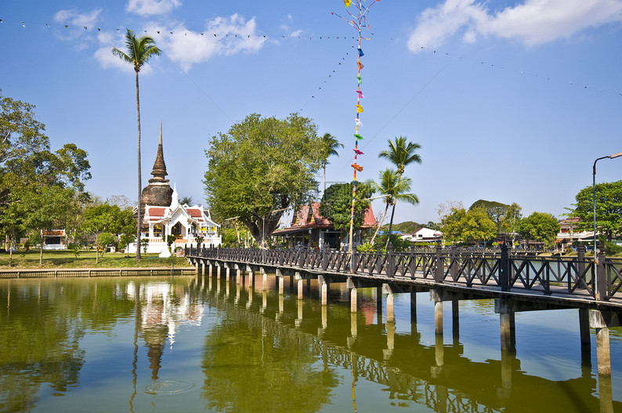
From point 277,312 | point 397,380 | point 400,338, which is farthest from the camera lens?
point 277,312

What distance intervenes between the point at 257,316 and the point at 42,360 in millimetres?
10838

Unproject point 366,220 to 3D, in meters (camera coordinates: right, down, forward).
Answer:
(5.90, 1.50, 54.01)

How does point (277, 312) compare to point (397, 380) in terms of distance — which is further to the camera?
point (277, 312)

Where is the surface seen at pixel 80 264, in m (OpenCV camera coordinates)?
(-23.41, 5.88, 51.43)

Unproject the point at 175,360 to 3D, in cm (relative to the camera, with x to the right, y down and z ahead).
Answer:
(-432, 490, 1623)

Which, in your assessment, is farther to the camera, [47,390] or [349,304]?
[349,304]

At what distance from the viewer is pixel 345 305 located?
91.9 ft

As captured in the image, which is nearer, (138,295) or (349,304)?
(349,304)

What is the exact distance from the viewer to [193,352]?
17288 millimetres

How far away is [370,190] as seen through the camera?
4982cm

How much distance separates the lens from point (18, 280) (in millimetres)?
42618

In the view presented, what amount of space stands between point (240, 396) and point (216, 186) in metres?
36.4

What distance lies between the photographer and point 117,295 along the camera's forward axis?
3356 centimetres

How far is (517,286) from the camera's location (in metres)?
16.1

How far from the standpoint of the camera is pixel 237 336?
20.1 meters

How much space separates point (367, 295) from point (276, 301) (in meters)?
6.13

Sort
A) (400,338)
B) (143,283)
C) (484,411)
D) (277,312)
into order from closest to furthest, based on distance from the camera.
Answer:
(484,411)
(400,338)
(277,312)
(143,283)

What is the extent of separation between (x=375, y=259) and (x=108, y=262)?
38.3 metres

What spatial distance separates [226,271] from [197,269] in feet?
23.2

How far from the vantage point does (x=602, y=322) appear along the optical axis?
1179 cm

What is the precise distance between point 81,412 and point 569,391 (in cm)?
1150

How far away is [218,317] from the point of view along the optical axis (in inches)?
981
